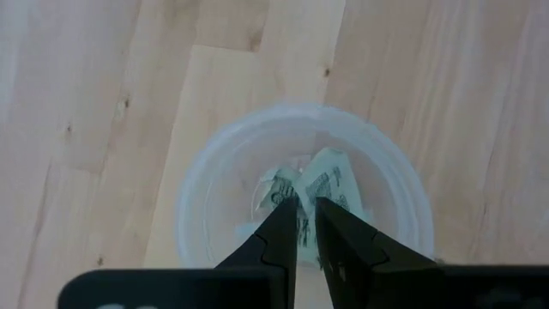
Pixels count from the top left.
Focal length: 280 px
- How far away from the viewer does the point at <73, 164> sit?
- Around 19.3 centimetres.
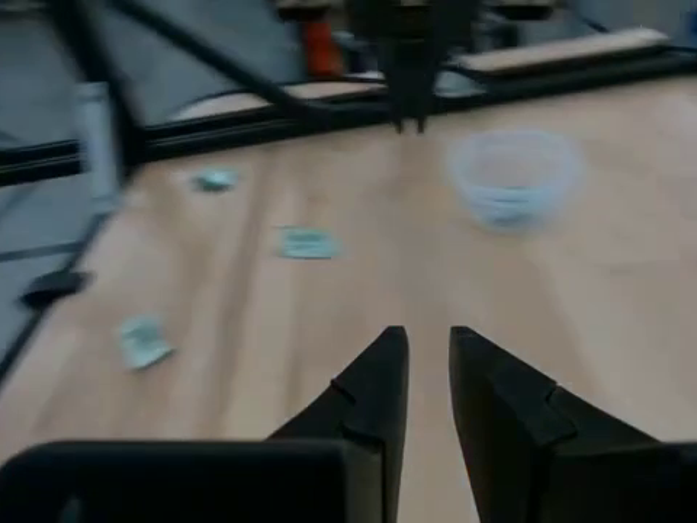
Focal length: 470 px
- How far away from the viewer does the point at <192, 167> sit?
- Around 58.8 centimetres.
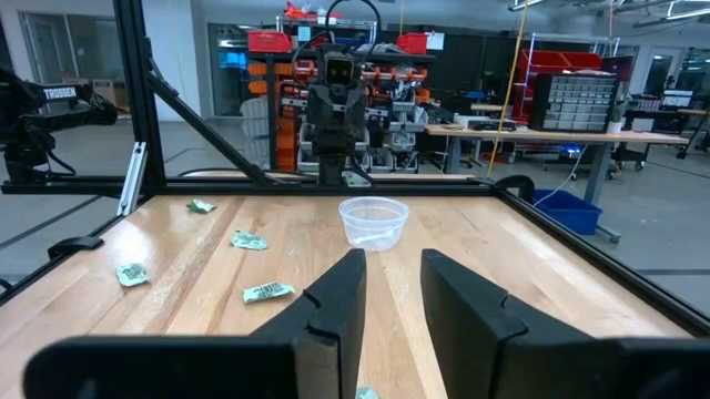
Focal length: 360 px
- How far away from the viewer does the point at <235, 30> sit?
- Around 480.6 centimetres.
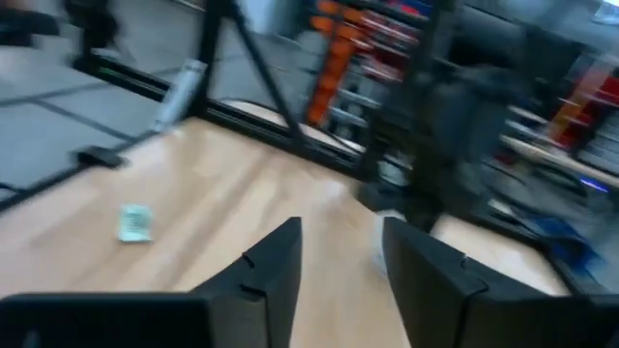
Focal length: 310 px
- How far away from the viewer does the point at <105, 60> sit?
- Around 62.4 centimetres.
